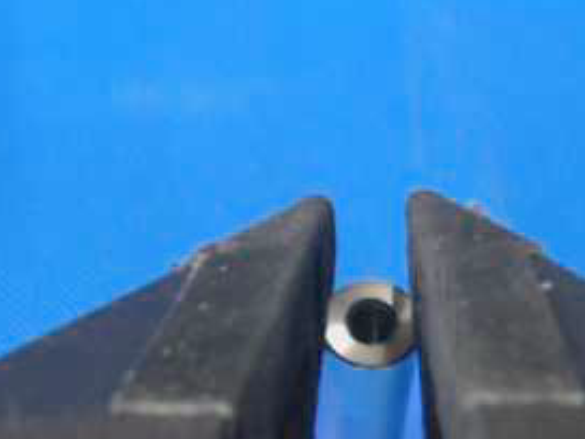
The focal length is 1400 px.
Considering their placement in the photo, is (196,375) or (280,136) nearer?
(196,375)

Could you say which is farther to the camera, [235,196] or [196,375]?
[235,196]

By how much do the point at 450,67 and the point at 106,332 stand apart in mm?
204

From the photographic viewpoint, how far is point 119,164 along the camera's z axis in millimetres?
283

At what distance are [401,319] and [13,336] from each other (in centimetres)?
12.3

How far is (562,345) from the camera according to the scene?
0.098m

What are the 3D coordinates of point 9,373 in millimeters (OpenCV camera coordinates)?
(-19, 10, 94)

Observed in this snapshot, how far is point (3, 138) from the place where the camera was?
0.938 ft

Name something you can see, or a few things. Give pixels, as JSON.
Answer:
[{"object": "shaft", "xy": [362, 390]}]

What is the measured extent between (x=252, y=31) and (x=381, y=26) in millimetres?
28

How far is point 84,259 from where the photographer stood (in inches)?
10.65

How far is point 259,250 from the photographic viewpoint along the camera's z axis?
127mm

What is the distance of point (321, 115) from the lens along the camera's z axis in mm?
290

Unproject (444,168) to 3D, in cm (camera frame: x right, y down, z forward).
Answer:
(3.1, -1.0, 28.3)

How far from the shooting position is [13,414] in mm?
86

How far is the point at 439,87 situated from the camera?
0.295m

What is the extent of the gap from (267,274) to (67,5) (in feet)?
0.652
